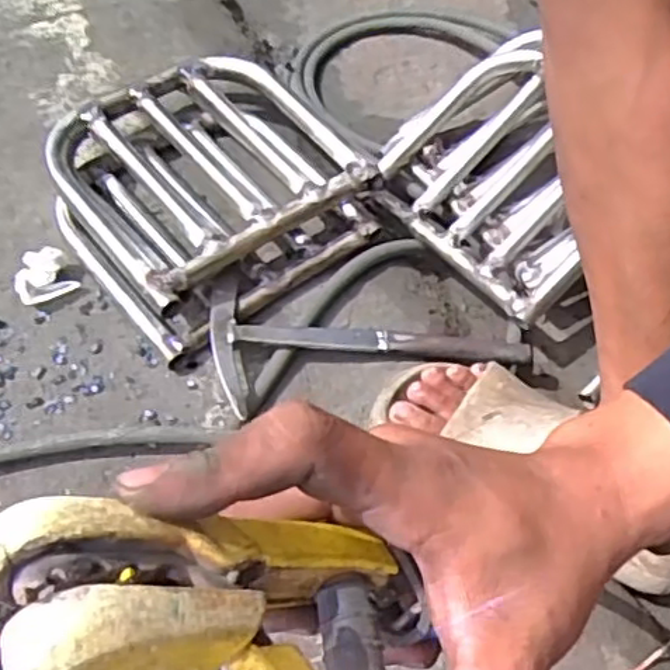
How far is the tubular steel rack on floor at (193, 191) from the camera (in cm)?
76.7
